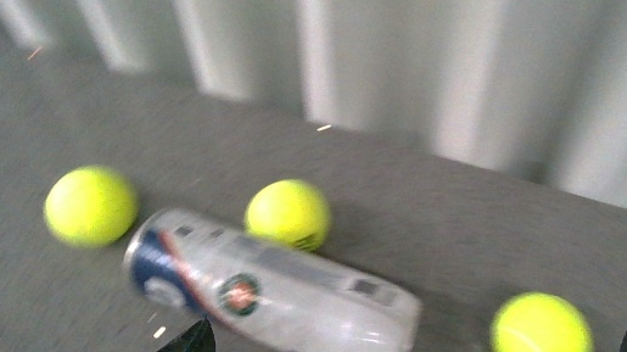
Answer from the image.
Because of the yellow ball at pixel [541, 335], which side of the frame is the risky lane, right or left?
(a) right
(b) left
a
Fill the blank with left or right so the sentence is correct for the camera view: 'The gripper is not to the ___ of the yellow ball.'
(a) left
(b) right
b
